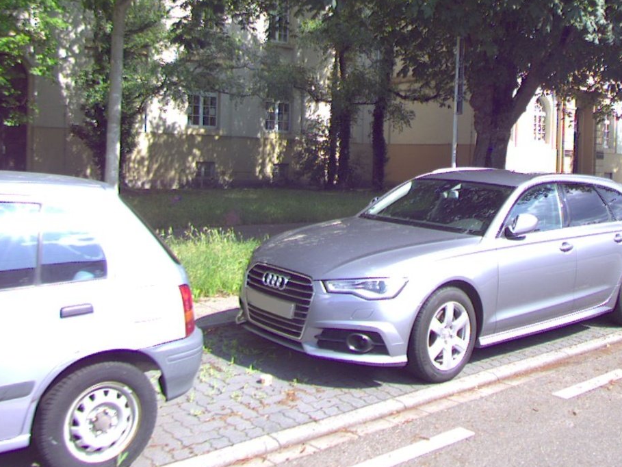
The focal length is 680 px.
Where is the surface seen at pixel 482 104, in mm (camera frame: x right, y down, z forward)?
(2955, -2136, 11477)

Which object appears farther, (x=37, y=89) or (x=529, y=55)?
(x=37, y=89)

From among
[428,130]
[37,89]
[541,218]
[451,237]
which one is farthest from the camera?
[428,130]

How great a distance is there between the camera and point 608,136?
127ft

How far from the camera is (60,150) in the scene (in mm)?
25332

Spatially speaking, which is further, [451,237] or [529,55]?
[529,55]

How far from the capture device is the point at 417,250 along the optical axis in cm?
484

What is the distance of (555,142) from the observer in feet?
113

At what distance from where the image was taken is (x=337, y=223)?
576 centimetres

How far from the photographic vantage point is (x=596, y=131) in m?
36.3

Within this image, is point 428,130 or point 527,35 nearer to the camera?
point 527,35

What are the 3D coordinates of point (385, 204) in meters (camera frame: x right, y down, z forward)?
(0.72, -0.27, 6.51)

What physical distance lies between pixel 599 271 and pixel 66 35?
2343 cm

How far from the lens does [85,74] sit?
25.6 m

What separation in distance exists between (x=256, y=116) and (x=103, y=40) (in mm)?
9301

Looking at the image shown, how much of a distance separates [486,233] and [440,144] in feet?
89.5

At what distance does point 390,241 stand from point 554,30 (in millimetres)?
6441

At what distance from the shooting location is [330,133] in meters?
30.0

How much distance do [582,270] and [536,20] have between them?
4760 millimetres

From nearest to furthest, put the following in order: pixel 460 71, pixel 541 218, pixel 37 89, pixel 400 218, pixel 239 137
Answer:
pixel 541 218
pixel 400 218
pixel 460 71
pixel 37 89
pixel 239 137

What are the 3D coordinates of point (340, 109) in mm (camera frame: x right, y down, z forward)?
(1260, -5023, 28197)

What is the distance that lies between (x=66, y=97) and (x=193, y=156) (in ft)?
18.7

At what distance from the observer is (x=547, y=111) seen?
1352 inches
